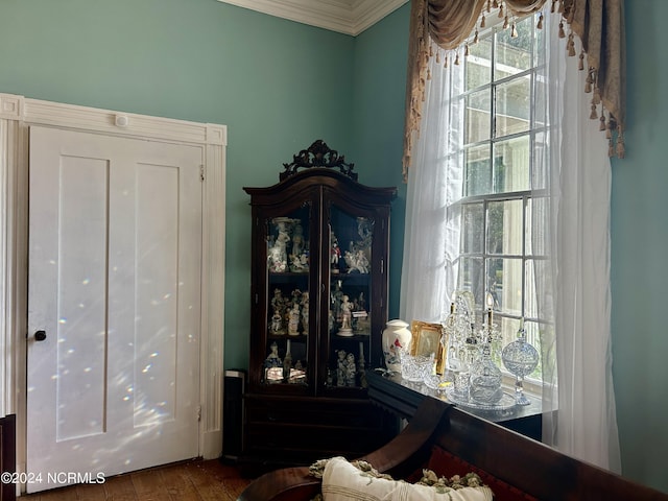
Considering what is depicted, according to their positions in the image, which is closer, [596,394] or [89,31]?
[596,394]

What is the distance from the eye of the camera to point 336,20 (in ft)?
10.9

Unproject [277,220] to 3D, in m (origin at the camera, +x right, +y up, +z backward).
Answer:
(-0.33, 0.17, -2.78)

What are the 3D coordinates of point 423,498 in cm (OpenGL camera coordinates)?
(23, -63, -121)

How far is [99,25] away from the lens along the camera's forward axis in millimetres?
2672

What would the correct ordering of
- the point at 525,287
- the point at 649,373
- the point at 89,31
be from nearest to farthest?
1. the point at 649,373
2. the point at 525,287
3. the point at 89,31

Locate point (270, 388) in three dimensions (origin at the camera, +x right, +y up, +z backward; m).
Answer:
(-0.36, -0.80, -2.73)

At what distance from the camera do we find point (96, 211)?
105 inches

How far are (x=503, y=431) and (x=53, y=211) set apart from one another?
2.43 m

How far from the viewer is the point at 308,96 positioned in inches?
129

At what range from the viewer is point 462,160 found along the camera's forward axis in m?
2.49

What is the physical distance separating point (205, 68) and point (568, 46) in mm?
2102

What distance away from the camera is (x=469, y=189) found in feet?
8.11

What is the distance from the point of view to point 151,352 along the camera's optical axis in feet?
9.21

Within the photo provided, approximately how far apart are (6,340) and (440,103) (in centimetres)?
258

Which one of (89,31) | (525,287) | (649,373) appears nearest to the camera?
(649,373)

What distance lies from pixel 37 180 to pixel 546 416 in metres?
2.67

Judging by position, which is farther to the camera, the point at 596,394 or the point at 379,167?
the point at 379,167

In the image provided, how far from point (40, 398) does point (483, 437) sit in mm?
2331

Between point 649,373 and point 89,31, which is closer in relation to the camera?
point 649,373

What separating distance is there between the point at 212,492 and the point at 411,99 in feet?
7.79

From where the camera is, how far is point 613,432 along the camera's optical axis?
162cm

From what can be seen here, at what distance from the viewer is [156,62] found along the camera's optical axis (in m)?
2.82
